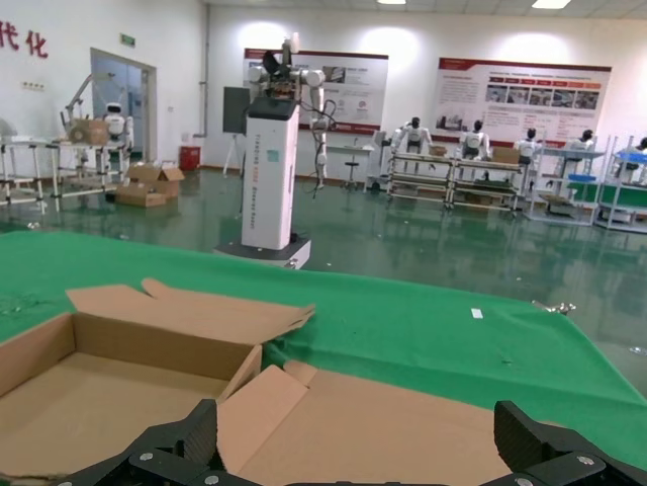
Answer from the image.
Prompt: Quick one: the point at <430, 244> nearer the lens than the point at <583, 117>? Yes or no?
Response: Yes.

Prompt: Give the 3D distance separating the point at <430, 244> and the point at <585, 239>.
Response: 2.20m.

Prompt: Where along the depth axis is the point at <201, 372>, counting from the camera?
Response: 0.47m.

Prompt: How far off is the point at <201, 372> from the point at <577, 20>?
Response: 7.31m.

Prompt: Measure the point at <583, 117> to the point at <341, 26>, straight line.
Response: 3.96m.

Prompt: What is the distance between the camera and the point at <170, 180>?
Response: 5.06m.

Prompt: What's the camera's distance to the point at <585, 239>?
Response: 4.79m.

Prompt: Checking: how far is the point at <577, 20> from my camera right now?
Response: 5.69m.

